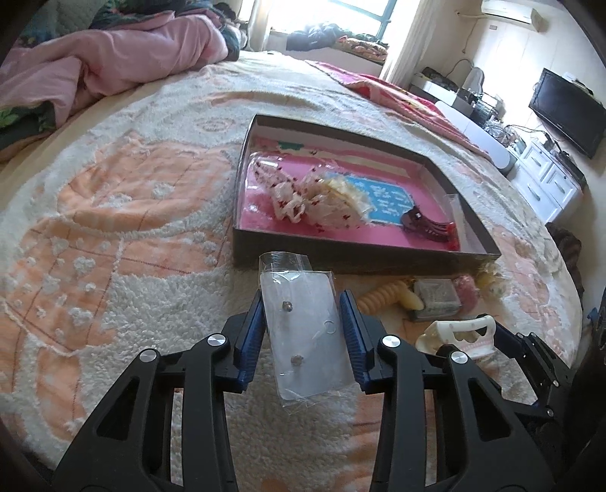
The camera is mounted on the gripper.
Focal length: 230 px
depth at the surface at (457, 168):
0.494 m
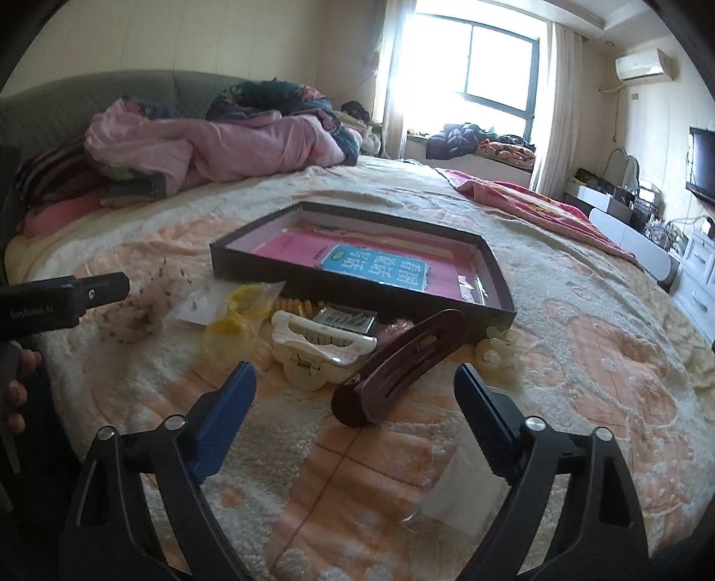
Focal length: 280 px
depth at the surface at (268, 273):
0.243 m
